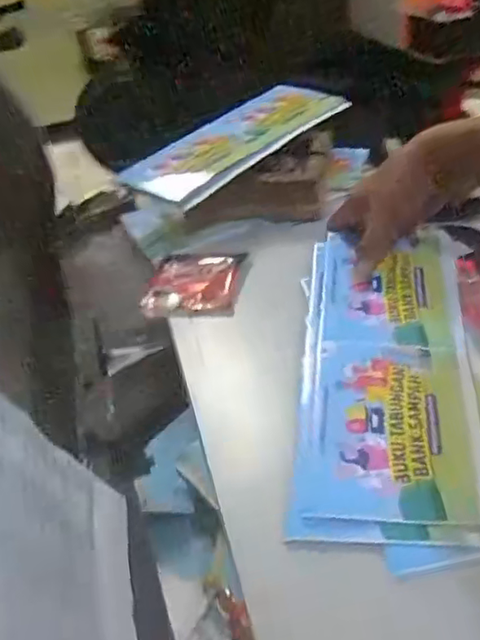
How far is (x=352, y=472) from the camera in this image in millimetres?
372

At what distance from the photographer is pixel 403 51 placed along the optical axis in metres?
1.135

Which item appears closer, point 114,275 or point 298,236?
point 298,236

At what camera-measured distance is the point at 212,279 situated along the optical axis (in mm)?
571

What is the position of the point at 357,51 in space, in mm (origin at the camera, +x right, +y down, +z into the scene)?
(234, -523, 1179)

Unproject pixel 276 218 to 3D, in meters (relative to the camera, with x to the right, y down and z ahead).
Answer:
(0.042, -0.109, 0.651)

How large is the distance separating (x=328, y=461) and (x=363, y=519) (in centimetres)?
4.8

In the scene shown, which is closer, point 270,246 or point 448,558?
point 448,558

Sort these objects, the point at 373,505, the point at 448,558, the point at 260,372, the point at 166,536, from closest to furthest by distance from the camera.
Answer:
the point at 448,558 → the point at 373,505 → the point at 260,372 → the point at 166,536

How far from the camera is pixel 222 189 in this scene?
626 mm

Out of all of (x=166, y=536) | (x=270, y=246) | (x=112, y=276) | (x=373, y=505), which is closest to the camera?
(x=373, y=505)

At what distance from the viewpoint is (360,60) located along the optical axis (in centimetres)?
118.1

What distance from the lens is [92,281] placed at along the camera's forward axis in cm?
146.2

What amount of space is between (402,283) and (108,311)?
1.079 metres

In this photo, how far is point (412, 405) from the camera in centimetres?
40.5

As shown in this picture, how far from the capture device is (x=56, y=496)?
15.25 inches

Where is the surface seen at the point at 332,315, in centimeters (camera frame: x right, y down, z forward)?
(7.7, -0.3, 48.2)

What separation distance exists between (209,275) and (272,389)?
12.7 centimetres

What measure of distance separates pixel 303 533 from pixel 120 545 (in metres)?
0.151

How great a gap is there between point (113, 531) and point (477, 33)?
1.084 meters

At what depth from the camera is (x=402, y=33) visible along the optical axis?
1.106 metres

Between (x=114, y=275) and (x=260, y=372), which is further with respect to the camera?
(x=114, y=275)

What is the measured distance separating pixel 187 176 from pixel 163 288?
0.454 feet
